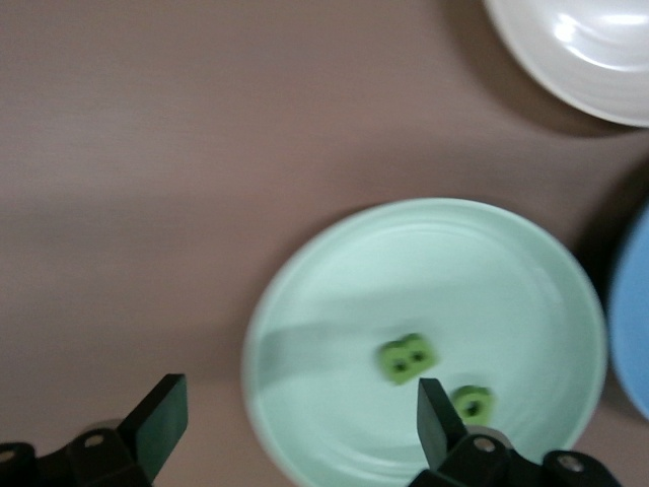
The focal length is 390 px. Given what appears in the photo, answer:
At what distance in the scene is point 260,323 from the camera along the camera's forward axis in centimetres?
21.4

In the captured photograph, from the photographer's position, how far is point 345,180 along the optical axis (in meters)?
0.212

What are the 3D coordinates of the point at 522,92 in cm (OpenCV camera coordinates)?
(10.2, -8.1, 20.5)

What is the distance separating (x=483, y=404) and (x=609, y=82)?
18.5 centimetres

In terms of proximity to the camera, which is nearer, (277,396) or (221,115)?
(221,115)

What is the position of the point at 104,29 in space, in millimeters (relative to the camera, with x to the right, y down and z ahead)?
(-110, -108, 192)

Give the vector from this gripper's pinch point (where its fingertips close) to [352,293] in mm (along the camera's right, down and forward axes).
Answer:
(24, -37, 55)

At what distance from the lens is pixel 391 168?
0.211 meters

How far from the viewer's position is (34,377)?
0.760 ft

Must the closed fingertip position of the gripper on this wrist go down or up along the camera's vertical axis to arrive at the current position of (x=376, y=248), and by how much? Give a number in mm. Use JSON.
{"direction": "up", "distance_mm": 62}

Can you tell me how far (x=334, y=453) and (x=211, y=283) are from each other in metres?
0.127

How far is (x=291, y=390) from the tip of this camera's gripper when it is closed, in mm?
69

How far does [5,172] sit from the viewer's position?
0.206 meters

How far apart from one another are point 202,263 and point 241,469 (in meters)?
0.137

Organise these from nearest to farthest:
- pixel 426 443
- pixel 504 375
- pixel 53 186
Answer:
1. pixel 426 443
2. pixel 53 186
3. pixel 504 375

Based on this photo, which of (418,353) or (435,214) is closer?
(435,214)

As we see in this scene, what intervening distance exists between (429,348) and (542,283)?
7.1cm

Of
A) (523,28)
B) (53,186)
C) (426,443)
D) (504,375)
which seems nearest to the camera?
(426,443)

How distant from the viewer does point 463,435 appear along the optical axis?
0.113 metres

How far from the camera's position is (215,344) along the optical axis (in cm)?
23.0

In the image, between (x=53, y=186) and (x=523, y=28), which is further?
(x=53, y=186)

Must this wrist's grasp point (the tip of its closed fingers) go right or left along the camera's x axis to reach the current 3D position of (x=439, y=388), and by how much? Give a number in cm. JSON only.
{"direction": "right", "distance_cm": 5.0}

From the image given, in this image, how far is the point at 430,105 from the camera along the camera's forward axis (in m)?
0.205

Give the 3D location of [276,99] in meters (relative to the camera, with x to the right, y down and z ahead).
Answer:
(-0.026, -0.076, 0.202)

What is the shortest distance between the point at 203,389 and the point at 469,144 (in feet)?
0.682

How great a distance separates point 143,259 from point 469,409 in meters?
0.209

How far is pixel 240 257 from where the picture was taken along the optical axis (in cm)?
21.9
